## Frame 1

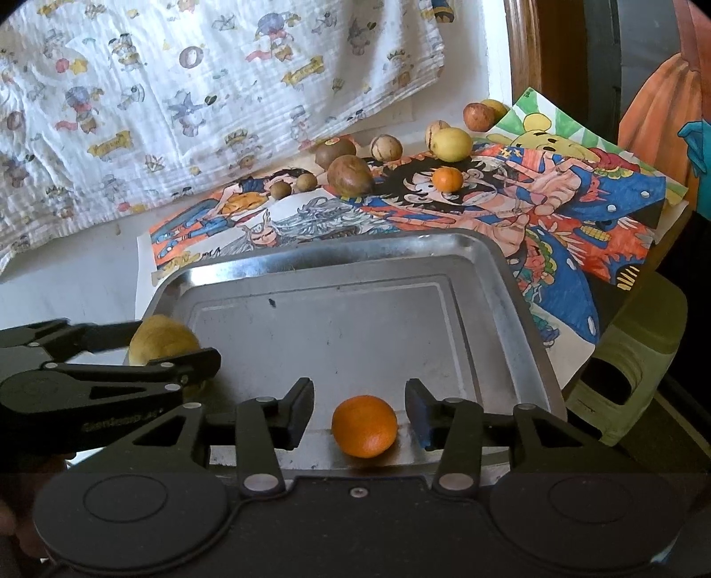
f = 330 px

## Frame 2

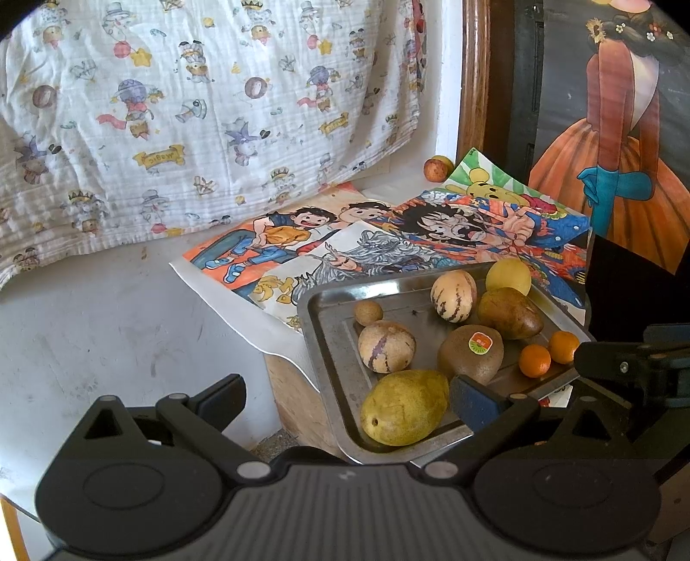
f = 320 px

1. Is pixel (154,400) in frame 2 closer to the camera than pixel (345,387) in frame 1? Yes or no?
no
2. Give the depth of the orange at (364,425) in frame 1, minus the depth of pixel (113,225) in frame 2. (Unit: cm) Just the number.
-19.4
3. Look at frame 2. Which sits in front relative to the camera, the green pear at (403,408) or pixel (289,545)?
pixel (289,545)
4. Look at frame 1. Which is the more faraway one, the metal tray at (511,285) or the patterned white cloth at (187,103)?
patterned white cloth
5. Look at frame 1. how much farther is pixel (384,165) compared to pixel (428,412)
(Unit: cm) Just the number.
37.7
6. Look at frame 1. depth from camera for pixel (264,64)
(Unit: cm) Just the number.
37.6
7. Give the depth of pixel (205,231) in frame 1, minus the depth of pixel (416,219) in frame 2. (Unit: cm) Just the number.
-16.3
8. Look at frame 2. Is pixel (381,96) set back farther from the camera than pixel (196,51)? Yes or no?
yes
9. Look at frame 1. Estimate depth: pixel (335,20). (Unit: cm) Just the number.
36.8
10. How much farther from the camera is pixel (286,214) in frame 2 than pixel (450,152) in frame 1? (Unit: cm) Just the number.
12.9
